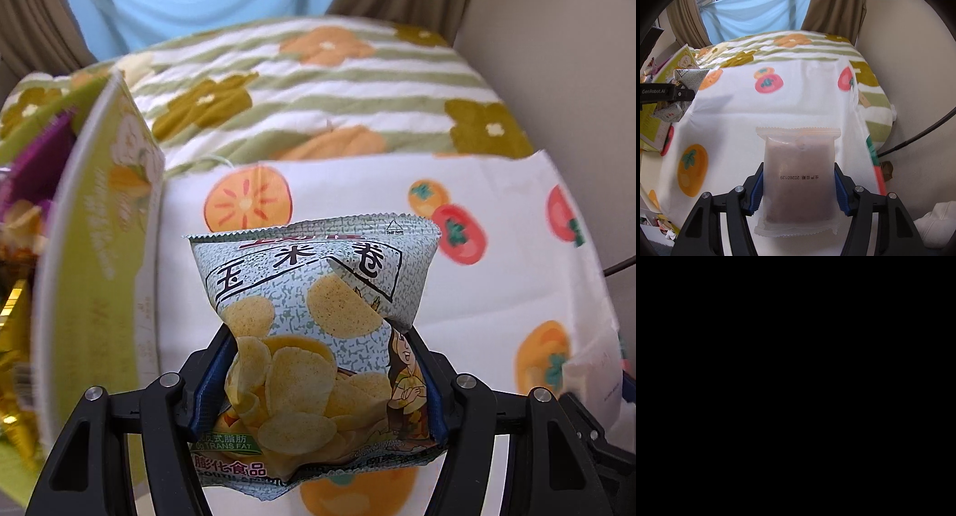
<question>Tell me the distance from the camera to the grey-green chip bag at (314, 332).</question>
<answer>Roughly 0.074 m</answer>
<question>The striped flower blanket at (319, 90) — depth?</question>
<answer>Roughly 0.580 m</answer>
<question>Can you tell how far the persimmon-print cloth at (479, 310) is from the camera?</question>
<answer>Roughly 0.206 m</answer>
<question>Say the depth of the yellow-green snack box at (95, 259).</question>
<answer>Roughly 0.118 m</answer>
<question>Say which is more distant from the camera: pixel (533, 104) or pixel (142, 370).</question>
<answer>Pixel (533, 104)</answer>
